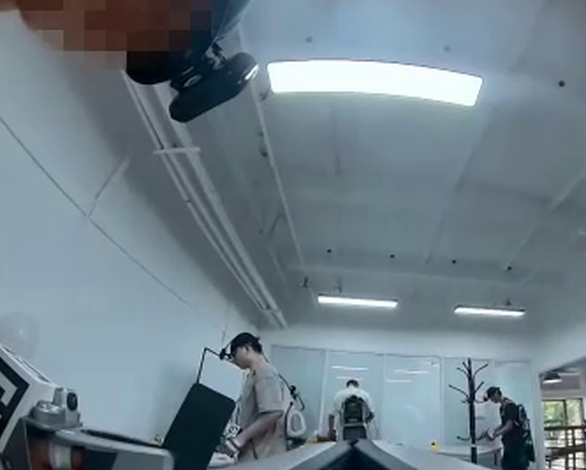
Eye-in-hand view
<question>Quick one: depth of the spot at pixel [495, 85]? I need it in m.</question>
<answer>approx. 1.883 m</answer>
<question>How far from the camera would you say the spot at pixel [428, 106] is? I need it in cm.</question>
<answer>approx. 228.0 cm</answer>
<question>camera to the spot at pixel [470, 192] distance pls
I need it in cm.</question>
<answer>approx. 284.0 cm</answer>
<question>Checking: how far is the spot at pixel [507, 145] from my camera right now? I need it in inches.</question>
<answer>approx. 88.1 in</answer>
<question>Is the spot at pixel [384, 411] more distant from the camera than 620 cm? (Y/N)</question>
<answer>N</answer>
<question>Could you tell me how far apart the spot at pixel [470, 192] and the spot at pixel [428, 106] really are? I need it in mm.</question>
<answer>approx. 1248 mm</answer>
